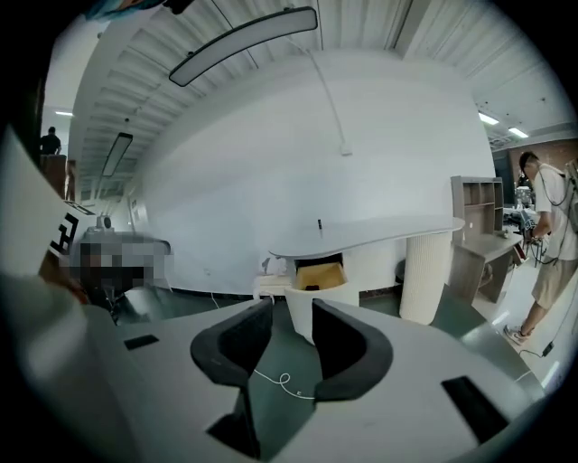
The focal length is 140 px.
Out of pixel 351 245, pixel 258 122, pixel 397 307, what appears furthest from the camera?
pixel 258 122

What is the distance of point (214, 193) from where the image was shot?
1.29 metres

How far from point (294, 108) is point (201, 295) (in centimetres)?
253.8

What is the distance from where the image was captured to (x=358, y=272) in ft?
3.64

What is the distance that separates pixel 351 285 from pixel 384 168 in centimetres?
99.4

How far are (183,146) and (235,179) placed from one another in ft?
3.26

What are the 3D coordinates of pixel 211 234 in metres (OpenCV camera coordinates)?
(-0.874, 0.036, 1.397)

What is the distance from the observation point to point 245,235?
50.90 inches

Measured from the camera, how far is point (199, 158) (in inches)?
49.54

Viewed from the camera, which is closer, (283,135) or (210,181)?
(283,135)

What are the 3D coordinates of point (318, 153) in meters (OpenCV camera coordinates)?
(0.225, -0.629, 0.999)

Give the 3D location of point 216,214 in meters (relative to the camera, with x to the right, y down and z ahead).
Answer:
(-0.780, -0.176, 1.330)

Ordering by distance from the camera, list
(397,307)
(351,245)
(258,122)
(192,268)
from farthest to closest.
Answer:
(192,268), (258,122), (397,307), (351,245)

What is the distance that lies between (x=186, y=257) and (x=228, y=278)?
0.73 meters

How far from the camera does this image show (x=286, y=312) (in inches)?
46.69

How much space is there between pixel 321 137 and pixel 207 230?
57.66 inches

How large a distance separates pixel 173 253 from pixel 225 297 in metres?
1.04

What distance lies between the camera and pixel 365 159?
925 millimetres

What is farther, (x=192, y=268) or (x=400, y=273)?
(x=192, y=268)

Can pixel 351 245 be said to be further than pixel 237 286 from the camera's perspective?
No

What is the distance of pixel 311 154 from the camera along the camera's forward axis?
1.01 m

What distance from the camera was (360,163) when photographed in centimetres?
94.0

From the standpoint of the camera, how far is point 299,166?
1.05m
